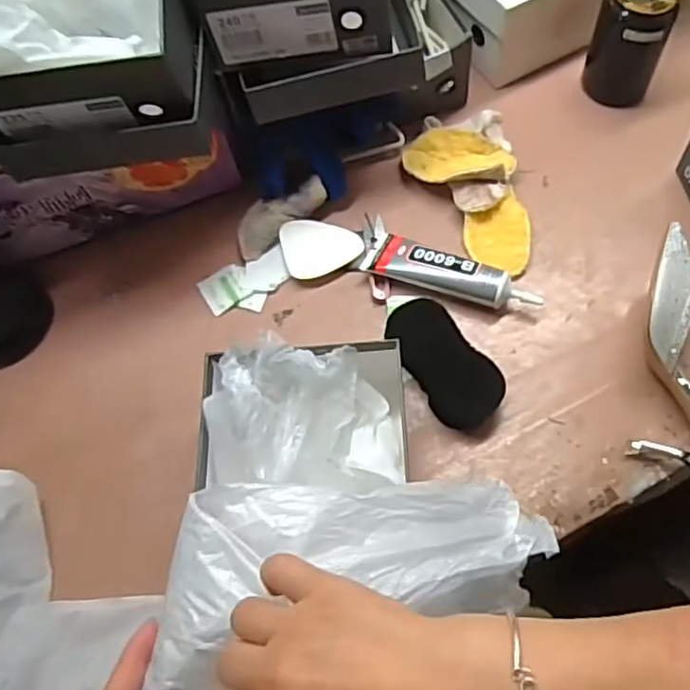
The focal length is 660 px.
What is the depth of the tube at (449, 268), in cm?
64.2
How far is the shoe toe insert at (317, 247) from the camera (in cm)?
66.3
